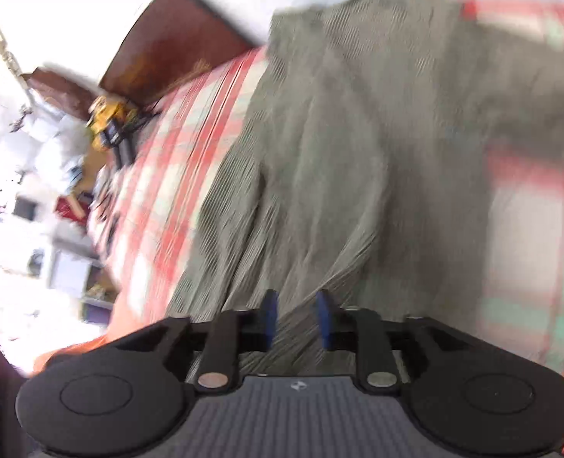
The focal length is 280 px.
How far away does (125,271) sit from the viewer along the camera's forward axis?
61.0cm

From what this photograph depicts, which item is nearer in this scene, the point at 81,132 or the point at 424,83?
the point at 424,83

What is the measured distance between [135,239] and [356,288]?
57.9 cm

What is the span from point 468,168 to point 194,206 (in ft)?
1.241

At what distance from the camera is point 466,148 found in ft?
0.575

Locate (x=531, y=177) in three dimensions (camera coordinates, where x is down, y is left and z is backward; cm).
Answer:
(-3.8, -17.2, -14.2)

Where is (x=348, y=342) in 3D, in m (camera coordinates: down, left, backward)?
(0.037, -0.022, -0.088)

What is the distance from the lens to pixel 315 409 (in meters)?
0.049

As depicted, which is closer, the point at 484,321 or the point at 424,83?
the point at 484,321

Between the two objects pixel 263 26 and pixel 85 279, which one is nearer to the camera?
pixel 263 26

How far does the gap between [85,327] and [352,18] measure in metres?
2.810

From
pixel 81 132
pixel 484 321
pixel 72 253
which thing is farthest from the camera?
pixel 72 253

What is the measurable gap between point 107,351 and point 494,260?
0.679 feet

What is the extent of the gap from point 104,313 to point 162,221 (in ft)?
7.318

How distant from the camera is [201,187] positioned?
438mm

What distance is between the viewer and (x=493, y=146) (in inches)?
6.43

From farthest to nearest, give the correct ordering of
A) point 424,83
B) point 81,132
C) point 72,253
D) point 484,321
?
point 72,253, point 81,132, point 424,83, point 484,321

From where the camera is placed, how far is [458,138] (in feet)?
0.589

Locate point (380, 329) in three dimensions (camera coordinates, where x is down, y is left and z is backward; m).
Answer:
(0.031, -0.030, -0.081)

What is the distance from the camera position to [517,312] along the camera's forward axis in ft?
0.431

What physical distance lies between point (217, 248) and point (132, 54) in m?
0.669

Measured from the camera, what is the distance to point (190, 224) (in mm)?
429

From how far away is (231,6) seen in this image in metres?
0.401
